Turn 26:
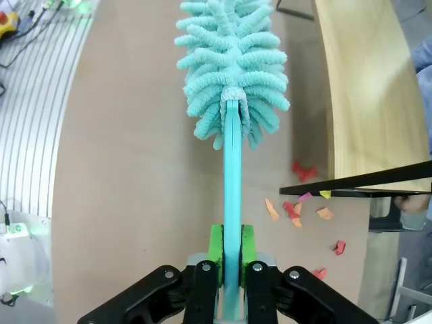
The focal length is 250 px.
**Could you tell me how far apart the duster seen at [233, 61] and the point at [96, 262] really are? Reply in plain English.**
Roughly 0.365 metres.

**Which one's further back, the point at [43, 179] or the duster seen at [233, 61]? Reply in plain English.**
I think the point at [43, 179].

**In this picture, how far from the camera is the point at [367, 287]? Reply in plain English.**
Estimated at 1.050 metres.

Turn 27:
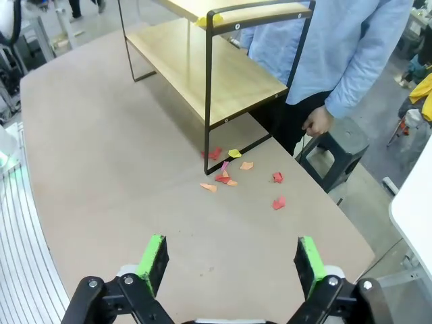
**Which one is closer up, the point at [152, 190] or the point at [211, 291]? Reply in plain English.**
The closer one is the point at [211, 291].

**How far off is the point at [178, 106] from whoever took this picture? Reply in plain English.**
Approximately 0.663 metres.

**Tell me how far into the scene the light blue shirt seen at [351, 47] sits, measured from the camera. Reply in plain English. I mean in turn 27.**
0.483 metres.

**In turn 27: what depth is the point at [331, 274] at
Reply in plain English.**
About 0.092 metres.

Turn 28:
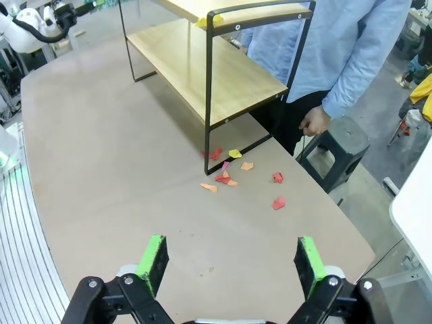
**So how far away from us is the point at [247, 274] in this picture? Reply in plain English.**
Around 0.427 metres.

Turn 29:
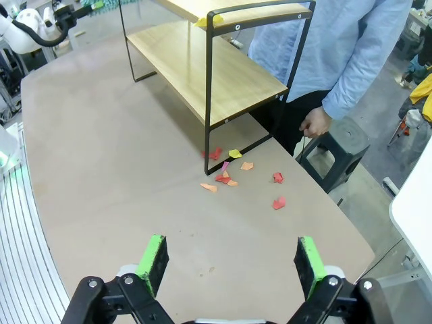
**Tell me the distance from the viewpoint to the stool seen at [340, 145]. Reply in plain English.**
0.999 metres or so.

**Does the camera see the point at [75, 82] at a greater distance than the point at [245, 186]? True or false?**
true

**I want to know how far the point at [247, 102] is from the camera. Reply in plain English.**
The point at [247, 102] sits about 0.424 metres away.

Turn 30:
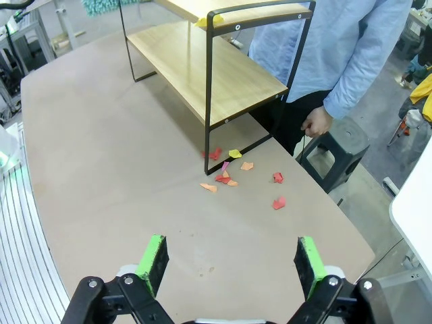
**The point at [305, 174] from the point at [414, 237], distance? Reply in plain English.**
Somewhere around 0.306 metres.

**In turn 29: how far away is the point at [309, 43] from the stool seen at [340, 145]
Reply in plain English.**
My estimate is 0.616 metres.

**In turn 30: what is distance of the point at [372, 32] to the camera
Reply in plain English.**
0.416 metres or so.

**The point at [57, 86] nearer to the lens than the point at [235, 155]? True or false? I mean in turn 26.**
false

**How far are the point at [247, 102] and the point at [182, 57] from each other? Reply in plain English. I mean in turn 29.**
roughly 0.208 metres

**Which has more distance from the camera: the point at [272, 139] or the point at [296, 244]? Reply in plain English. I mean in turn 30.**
The point at [272, 139], it's more distant.

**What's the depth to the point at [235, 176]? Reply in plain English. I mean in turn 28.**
Somewhere near 0.536 metres.

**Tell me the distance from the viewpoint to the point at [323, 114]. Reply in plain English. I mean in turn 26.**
I'd say 0.396 metres.

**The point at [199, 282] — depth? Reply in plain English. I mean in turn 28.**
Depth: 0.427 metres.

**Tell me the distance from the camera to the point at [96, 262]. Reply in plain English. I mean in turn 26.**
About 0.351 metres.

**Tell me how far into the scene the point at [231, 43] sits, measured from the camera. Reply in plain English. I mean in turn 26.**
Maybe 0.132 metres.

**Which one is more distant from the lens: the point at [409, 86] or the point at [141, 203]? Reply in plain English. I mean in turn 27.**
The point at [409, 86] is deeper.

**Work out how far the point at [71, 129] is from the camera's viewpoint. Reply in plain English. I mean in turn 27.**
0.668 metres or so.

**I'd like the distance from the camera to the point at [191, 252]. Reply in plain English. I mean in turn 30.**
Roughly 0.459 metres.

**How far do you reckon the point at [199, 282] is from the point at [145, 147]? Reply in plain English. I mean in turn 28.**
Straight line: 0.347 metres.

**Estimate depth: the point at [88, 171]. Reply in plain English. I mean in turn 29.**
Its depth is about 0.582 metres.

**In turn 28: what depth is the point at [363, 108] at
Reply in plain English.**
About 1.648 metres from the camera.

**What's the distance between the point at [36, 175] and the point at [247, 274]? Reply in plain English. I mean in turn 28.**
About 0.626 metres, straight-line.

